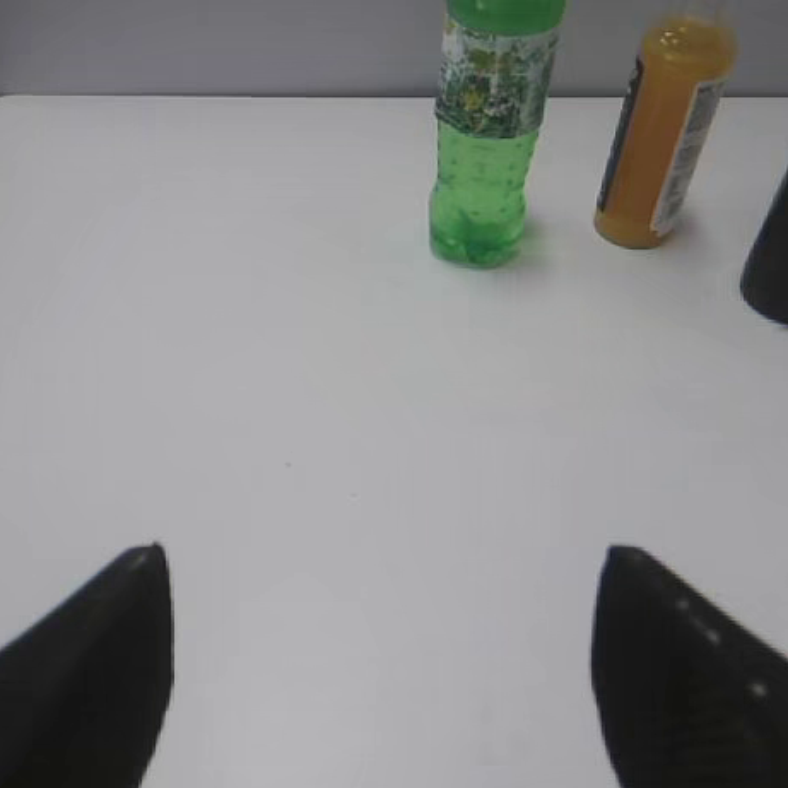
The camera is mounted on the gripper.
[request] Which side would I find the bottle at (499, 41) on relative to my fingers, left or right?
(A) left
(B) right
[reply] (B)
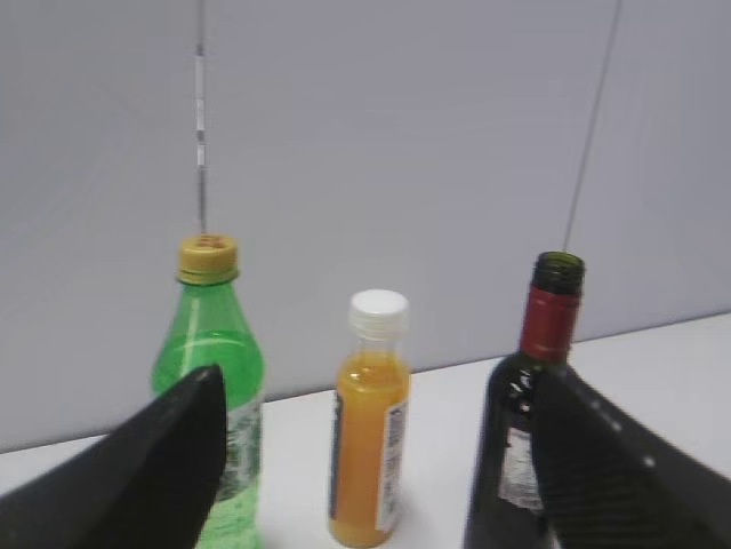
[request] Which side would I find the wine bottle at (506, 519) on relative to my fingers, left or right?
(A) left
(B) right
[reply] (B)
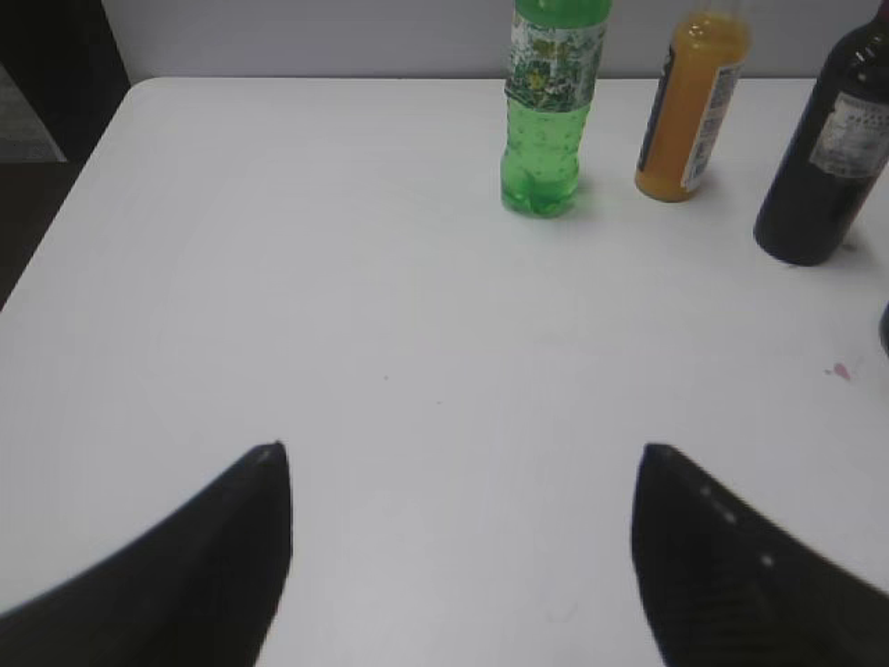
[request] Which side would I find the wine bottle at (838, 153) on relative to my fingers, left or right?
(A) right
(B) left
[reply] (A)
